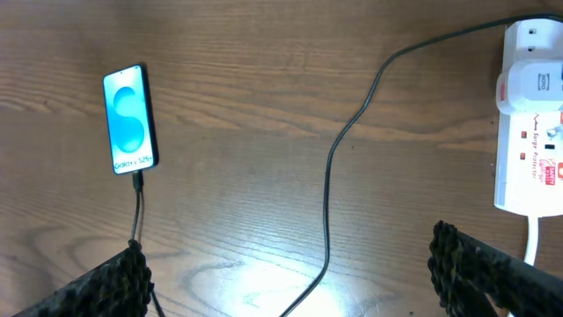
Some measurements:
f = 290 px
In a straight line, how far is the phone from the fingertips?
(a) 5.3 centimetres (b) 40.1 centimetres (c) 10.5 centimetres (d) 20.5 centimetres
=> (b) 40.1 centimetres
